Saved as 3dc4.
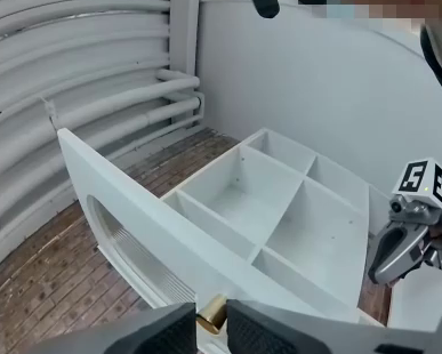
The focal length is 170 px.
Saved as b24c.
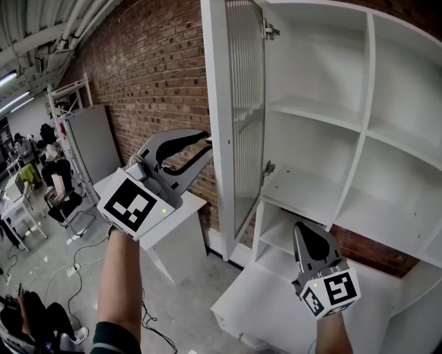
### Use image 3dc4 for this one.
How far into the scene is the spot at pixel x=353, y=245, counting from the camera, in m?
Approximately 0.58 m.

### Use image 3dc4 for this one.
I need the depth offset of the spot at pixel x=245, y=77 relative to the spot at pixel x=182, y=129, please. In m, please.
Approximately -0.32 m.

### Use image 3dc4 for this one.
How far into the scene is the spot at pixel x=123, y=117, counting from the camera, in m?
Approximately 1.24 m.

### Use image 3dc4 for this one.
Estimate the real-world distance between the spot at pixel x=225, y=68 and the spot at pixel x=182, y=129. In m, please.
Approximately 0.63 m.

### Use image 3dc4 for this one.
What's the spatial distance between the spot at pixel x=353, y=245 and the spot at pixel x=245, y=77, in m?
Approximately 1.26 m.

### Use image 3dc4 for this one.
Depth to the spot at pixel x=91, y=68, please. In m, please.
Approximately 0.88 m.

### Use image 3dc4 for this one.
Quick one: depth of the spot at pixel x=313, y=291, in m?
Approximately 0.37 m.

